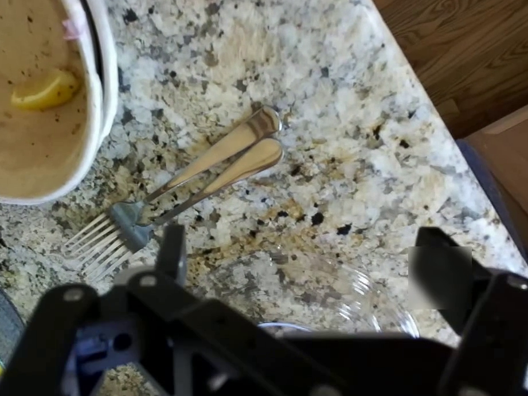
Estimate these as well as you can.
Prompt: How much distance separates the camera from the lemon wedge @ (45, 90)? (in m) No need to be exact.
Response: 0.28 m

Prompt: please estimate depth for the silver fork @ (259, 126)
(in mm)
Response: 296 mm

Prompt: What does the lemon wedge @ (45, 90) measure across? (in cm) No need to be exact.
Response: 2 cm

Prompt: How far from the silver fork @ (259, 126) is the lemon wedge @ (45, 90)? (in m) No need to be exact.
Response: 0.15 m

